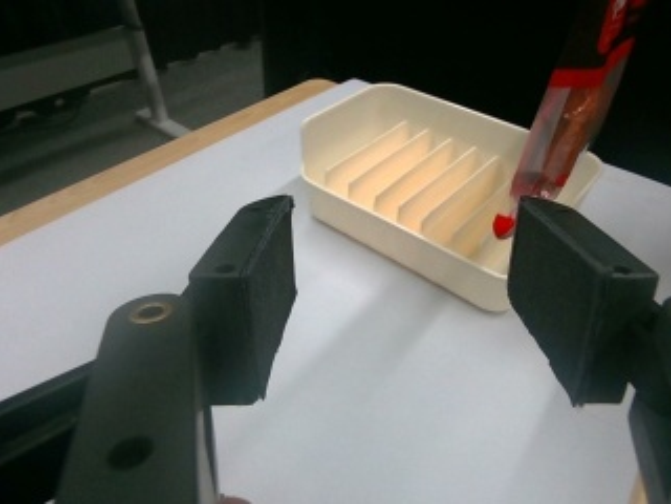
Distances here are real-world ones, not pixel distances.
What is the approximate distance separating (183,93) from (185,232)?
1.976 metres

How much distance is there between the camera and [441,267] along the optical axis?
1.160 ft

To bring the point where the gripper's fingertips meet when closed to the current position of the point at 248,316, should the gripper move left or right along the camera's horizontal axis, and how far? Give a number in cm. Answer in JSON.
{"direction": "left", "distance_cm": 2.9}

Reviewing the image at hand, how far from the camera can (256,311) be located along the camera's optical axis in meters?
0.082

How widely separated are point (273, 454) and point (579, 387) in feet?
0.783

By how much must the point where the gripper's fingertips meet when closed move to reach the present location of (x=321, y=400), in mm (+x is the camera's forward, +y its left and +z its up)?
(201, 23, -104)

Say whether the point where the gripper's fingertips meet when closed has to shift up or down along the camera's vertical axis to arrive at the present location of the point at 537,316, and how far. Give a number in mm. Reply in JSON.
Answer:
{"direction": "down", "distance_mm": 18}

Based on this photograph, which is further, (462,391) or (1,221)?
(1,221)

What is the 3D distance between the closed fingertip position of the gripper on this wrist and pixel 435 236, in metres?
0.279

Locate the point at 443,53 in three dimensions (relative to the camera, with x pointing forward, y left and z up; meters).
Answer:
(1.027, -0.249, 0.456)

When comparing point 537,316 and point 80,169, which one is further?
point 80,169

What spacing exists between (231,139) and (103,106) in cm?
185.0

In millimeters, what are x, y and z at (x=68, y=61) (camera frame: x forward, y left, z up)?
(1643, 915, 654)

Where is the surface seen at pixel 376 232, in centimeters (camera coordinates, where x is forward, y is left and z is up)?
(38.5, -3.5, 1.7)

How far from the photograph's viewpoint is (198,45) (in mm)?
2468

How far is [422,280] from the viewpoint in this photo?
38.7 cm

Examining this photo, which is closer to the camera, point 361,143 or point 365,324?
point 365,324

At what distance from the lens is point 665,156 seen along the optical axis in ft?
2.489

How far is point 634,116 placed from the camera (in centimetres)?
76.2

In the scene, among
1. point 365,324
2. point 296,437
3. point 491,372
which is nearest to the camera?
point 296,437

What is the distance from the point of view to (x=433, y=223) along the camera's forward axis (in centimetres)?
36.7

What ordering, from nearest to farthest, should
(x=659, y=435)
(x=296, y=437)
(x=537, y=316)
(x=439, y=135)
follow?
1. (x=659, y=435)
2. (x=537, y=316)
3. (x=296, y=437)
4. (x=439, y=135)

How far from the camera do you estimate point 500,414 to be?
11.64 inches

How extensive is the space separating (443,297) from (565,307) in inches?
11.60

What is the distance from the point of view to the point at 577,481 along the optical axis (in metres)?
0.262

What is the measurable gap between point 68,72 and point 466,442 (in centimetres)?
186.2

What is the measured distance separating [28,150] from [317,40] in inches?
48.69
